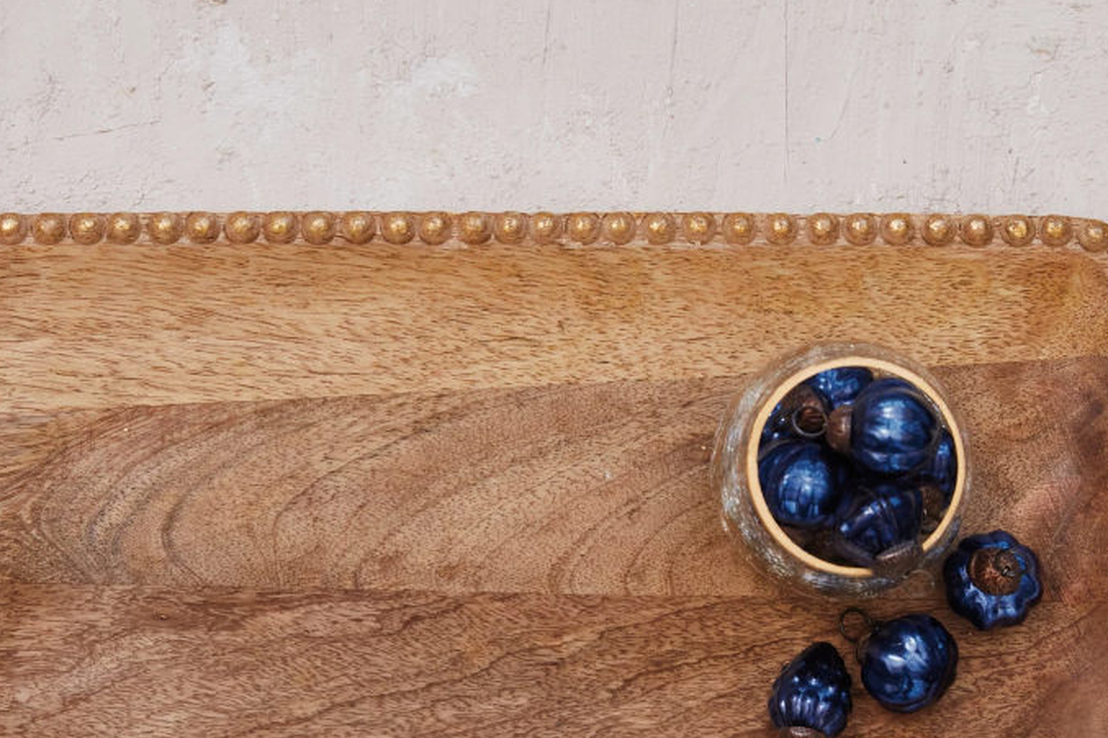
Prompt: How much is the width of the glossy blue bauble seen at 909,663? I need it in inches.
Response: Roughly 1.2 inches

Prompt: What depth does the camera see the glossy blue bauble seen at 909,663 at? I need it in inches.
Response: Roughly 21.6 inches

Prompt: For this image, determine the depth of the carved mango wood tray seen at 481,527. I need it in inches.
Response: Roughly 22.6 inches

